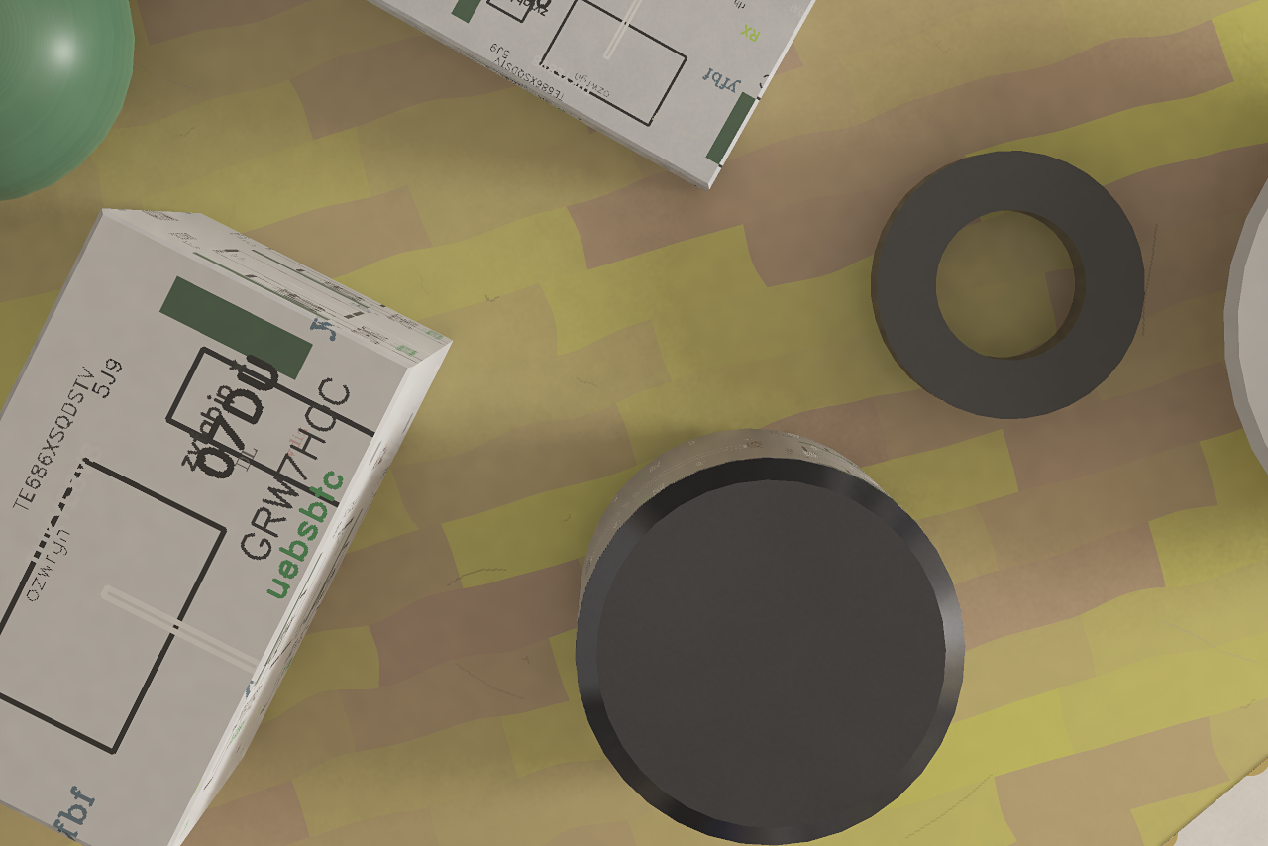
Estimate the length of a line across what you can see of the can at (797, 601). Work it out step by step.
True size ≈ 7.4 cm
Edge pixels: (626, 782), (894, 501)
Apparent size = √((894 − 626)² + (782 − 501)²) = 388 px
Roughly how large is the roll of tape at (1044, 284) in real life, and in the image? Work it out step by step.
True size ≈ 5.8 cm
Edge pixels: (871, 284), (1144, 284)
Apparent size = 1144 − 871 = 273 px
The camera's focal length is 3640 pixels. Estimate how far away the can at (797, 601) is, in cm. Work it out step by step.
Distance = focal length × true size ÷ apparent size = 3640 × 7.4 ÷ 388 = 69.4 cm
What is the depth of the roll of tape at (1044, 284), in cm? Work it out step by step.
Distance = focal length × true size ÷ apparent size = 3640 × 5.8 ÷ 273 = 77.3 cm
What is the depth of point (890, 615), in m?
0.686
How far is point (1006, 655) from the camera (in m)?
0.797
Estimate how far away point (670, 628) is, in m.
0.686
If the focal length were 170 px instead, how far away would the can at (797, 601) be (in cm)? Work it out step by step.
Distance = focal length × true size ÷ apparent size = 170 × 7.4 ÷ 388 = 3.2 cm
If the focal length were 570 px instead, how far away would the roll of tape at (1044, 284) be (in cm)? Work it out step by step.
Distance = focal length × true size ÷ apparent size = 570 × 5.8 ÷ 273 = 12.1 cm
